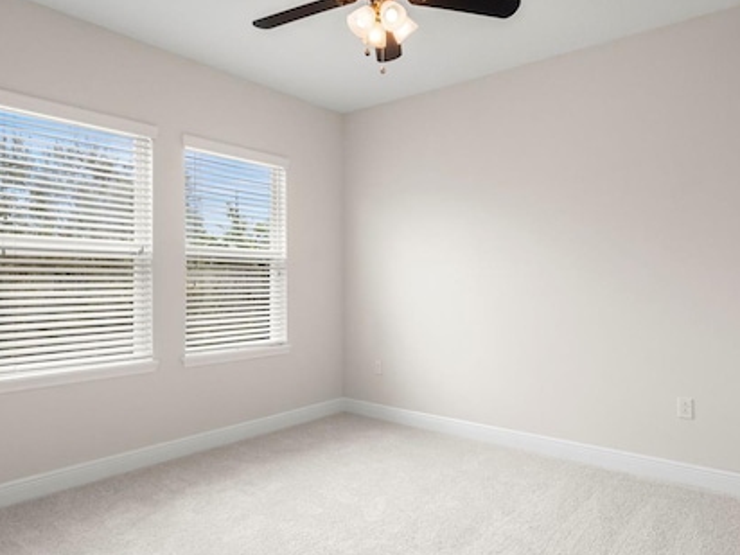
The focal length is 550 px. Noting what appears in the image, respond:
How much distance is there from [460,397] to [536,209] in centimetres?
154

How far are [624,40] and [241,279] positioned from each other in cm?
309

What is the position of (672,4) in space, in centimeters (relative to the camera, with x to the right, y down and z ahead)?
(167, -150, 296)

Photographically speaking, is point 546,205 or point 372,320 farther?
point 372,320

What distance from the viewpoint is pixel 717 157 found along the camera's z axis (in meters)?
3.04

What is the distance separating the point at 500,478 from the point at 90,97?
11.0ft

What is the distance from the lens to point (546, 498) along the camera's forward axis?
299 cm

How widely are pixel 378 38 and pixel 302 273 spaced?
8.25 feet

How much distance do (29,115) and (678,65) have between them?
372 centimetres

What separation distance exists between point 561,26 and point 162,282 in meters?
2.98

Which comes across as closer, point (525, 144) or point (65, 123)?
point (65, 123)

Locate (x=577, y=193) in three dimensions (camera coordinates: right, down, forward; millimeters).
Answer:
(1383, -561, 3598)

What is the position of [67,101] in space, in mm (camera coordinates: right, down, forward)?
(-1745, -1016, 3191)

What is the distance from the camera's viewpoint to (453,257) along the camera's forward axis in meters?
4.24

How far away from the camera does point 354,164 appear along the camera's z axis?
4.91 metres

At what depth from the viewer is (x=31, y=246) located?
3025 millimetres

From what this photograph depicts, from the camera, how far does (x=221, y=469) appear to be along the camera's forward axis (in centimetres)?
347

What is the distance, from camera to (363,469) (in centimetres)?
345

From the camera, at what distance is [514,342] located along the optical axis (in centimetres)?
389

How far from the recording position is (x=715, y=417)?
10.1 feet

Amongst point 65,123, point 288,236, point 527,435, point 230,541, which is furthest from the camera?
point 288,236

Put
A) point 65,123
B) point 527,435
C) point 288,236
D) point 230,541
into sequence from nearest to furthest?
point 230,541, point 65,123, point 527,435, point 288,236
